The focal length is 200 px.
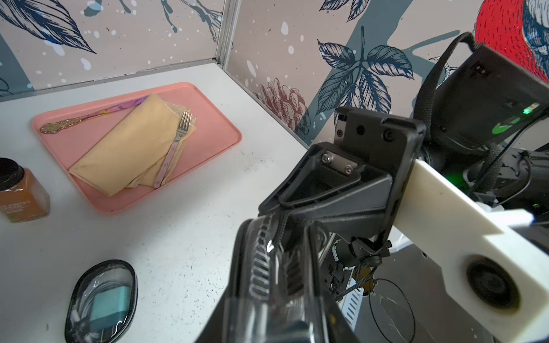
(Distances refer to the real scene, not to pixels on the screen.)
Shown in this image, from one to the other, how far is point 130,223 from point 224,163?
0.786 ft

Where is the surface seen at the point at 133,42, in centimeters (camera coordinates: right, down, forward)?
(-40.4, -34.5, 55.9)

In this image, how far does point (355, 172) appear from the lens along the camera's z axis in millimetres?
129

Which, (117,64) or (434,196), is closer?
(434,196)

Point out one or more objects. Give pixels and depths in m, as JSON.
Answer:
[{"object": "case", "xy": [103, 304], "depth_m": 0.286}]

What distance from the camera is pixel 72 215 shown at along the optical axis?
0.349 metres

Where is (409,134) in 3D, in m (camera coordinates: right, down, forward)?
(0.077, -0.020, 0.113)

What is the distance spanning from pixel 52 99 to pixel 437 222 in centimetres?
70.4

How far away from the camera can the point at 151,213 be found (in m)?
0.402

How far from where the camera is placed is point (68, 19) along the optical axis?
0.431 meters

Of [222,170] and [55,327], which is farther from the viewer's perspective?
[222,170]

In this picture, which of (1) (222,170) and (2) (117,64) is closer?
(1) (222,170)

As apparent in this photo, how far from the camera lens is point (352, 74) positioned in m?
0.584

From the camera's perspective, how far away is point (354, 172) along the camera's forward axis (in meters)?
0.130

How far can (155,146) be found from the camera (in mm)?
470

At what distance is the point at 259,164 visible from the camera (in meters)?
0.590

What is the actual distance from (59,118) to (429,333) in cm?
99.1

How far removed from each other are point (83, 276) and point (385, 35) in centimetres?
76.2
